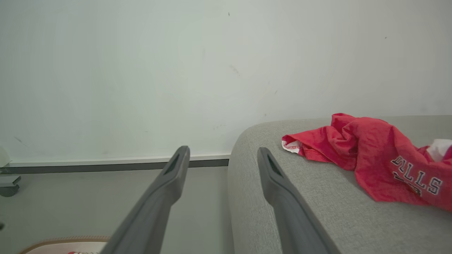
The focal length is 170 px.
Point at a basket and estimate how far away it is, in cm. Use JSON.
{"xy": [64, 243], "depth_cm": 37.5}
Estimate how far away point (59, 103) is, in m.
0.61
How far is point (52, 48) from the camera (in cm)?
52.0
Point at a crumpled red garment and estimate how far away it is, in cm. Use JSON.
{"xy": [370, 159], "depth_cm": 21.6}
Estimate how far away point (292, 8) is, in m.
0.51
